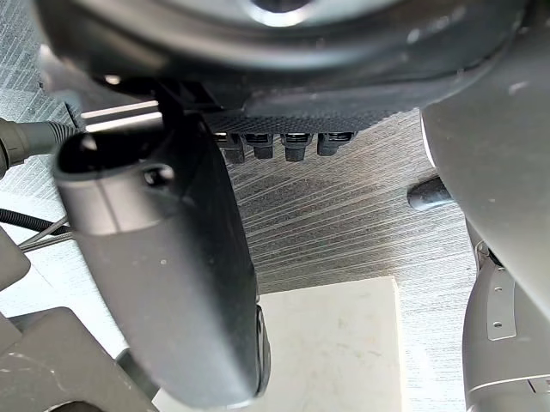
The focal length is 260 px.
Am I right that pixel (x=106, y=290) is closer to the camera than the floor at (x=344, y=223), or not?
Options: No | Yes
Yes
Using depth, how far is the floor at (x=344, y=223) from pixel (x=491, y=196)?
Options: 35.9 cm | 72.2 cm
72.2 cm
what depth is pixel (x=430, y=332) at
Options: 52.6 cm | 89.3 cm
89.3 cm
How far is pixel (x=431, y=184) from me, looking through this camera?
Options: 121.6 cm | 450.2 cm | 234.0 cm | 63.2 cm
63.2 cm
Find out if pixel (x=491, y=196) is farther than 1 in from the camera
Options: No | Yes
Yes
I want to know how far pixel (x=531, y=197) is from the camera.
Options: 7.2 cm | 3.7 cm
7.2 cm
